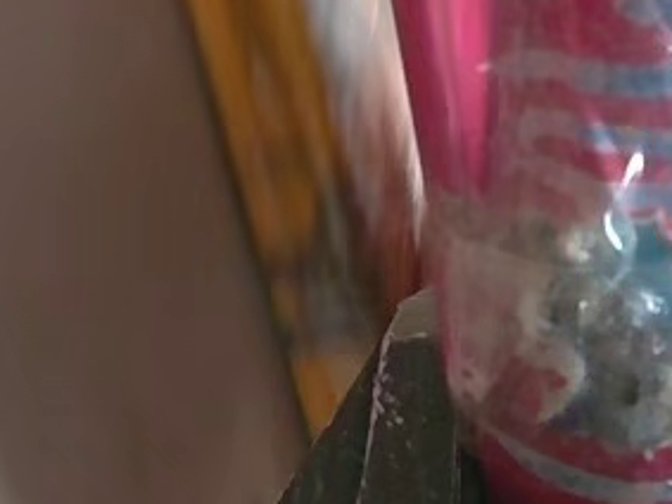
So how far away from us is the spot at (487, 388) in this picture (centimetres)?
6.0 cm

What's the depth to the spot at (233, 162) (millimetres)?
138 mm

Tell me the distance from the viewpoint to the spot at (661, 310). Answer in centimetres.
5.4 cm

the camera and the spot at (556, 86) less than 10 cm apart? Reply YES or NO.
YES

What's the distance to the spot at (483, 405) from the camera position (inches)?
2.4 in

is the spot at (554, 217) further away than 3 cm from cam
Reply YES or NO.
YES

